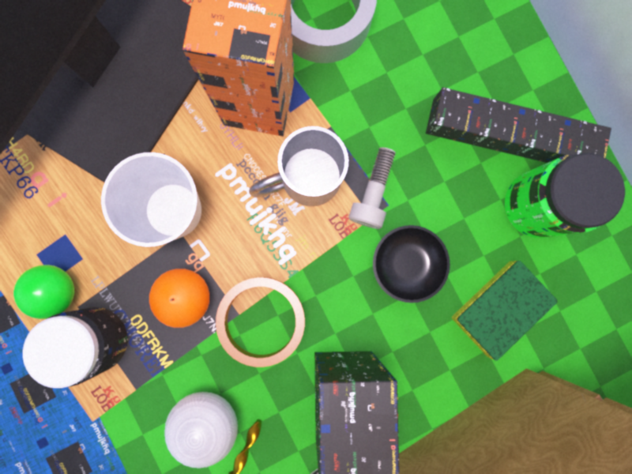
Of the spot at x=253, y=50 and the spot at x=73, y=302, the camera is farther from the spot at x=73, y=302.
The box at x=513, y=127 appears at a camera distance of 57 cm.
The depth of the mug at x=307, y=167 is 60 cm.
